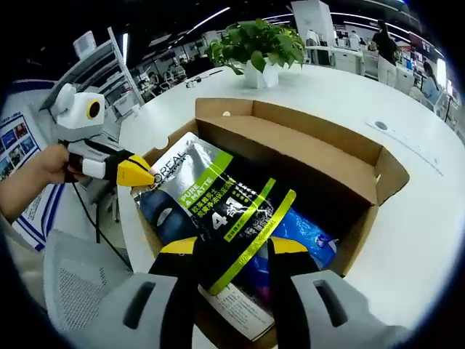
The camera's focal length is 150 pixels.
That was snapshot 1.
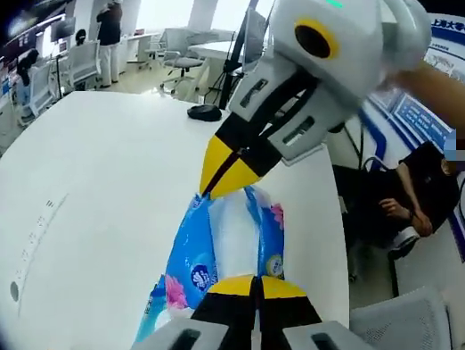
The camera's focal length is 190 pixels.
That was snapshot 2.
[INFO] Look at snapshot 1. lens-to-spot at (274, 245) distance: 8.9 cm
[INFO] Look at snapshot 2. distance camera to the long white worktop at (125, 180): 32.5 cm
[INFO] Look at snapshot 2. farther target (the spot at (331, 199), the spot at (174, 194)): The spot at (331, 199)
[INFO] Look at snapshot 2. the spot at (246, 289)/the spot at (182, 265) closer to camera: The spot at (246, 289)
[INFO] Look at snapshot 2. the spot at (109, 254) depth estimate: 22.3 cm
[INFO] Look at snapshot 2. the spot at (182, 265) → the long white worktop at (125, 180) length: 27.5 cm
